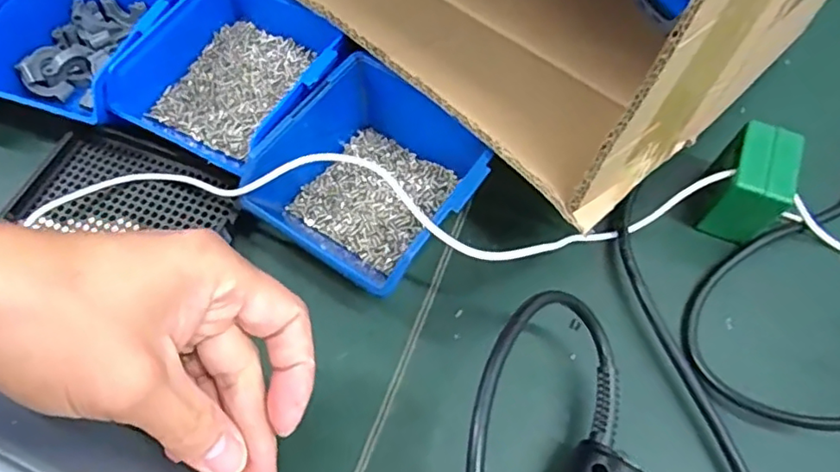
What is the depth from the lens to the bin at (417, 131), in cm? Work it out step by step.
Edges: (426, 96), (303, 249)
True size parallel to the image plane: about 11.9 cm
Apparent size = sqrt((426 - 303)^2 + (249 - 96)^2) = 196 px
Focal length: about 590 px
Distance = focal length * true size / apparent size = 590 * 11.9 / 196 = 35.8 cm
